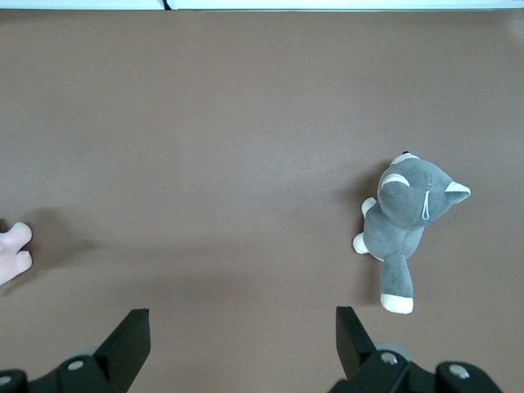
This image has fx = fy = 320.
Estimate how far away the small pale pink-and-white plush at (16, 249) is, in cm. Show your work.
Actual span ~ 9.7 cm
Edges: (16, 223), (16, 275)
Apparent span = 275 - 223 = 52 px
Depth = focal length * actual span / apparent span = 320 * 9.7 / 52 = 59.7 cm
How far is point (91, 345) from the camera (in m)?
0.615
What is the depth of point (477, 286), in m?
0.646
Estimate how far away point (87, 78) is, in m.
0.614
